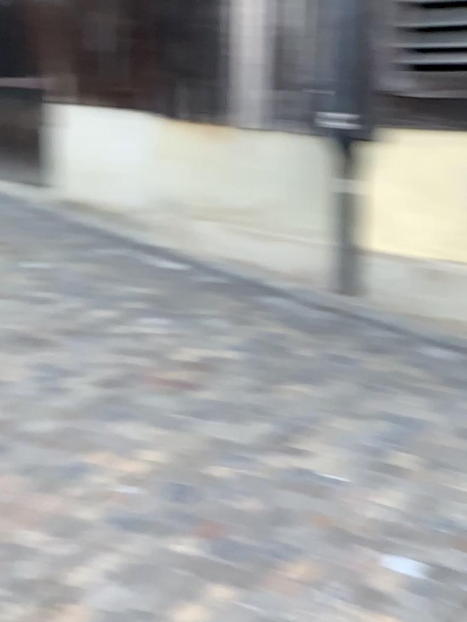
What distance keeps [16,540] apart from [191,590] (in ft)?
1.59

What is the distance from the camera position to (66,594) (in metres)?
2.31

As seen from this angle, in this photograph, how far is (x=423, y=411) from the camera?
347cm

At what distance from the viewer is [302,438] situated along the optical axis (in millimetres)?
3208

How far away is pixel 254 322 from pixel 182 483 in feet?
5.17

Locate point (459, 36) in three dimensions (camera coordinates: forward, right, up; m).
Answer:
(4.05, 0.98, 1.19)

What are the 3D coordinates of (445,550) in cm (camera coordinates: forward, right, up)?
(257, 57, -64)

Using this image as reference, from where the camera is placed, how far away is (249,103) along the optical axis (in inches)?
194

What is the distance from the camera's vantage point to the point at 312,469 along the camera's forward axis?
118 inches

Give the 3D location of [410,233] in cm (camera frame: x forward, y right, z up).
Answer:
(444, 83, 36)

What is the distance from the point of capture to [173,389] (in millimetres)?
3554

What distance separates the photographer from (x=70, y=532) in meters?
2.57

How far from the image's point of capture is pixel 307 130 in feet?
15.5

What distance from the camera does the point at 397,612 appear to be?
2293mm
